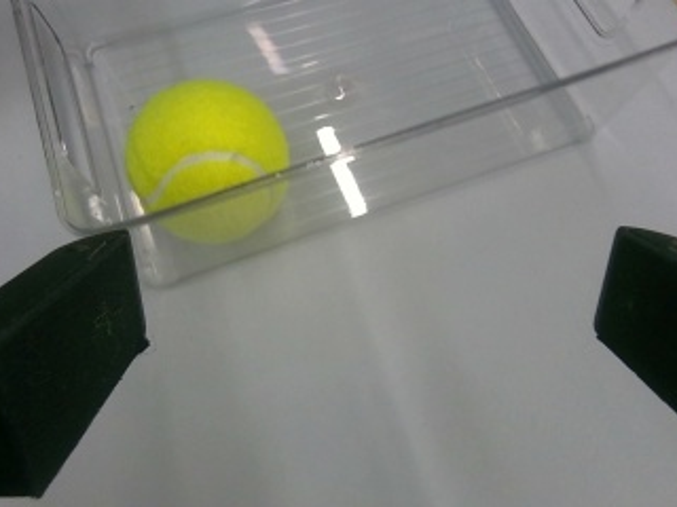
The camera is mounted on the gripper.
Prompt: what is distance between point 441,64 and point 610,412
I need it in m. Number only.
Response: 0.205

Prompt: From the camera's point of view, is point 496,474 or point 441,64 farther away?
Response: point 441,64

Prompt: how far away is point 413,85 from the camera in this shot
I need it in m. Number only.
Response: 0.265

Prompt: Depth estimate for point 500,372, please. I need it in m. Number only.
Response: 0.213

